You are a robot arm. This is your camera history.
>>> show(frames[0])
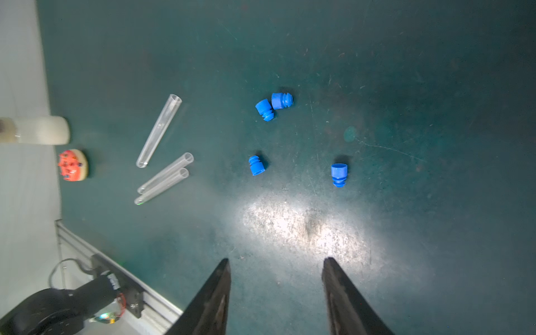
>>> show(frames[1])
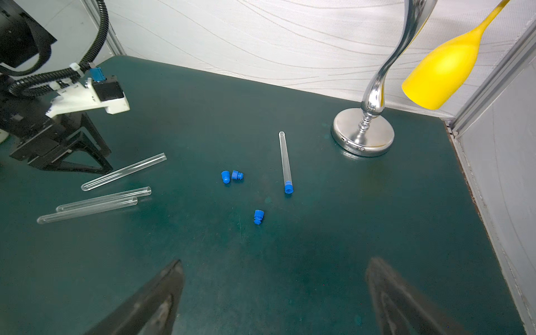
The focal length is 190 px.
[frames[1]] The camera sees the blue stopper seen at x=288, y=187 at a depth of 0.364 m.
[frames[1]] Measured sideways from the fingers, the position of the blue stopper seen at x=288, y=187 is 0.024 m right.
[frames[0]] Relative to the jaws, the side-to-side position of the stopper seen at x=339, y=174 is 0.063 m right.
